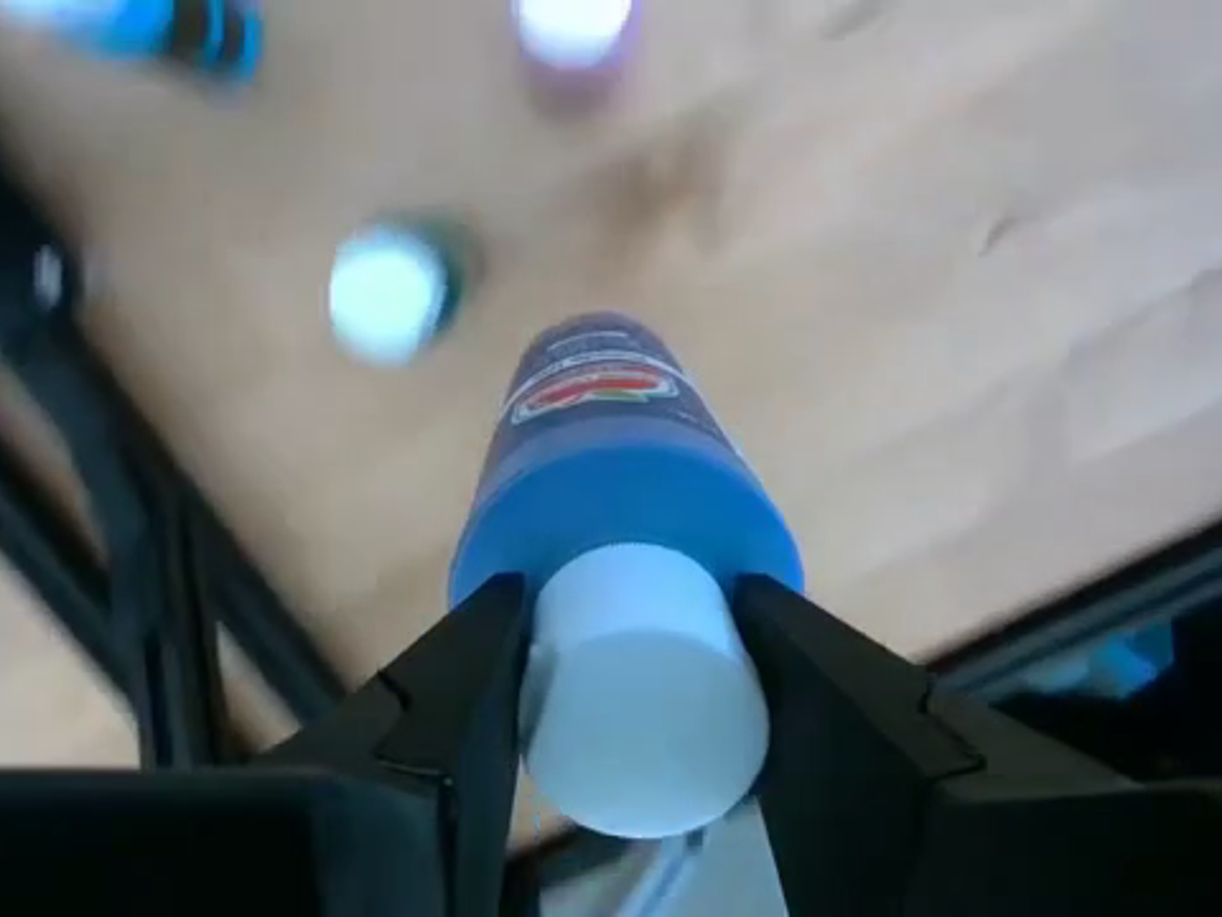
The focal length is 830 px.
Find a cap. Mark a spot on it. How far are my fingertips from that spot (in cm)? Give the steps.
Where the fingertips would meet: pixel (623, 610), depth ≈ 11.0 cm
Cap: pixel (645, 701), depth ≈ 8.7 cm
Ahead = object depth − fingertip depth = 8.7 − 11.0 = -2.3 cm
Right of the fingertips ≈ 0.0 cm
Down from the fingertips ≈ 0.6 cm
Straight-line distance = √(ahead² + right² + down²) = √((-2.3)² + 0.0² + 0.6²) = 2.4 cm
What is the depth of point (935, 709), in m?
0.069
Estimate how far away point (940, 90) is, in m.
0.273
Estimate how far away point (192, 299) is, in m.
0.298
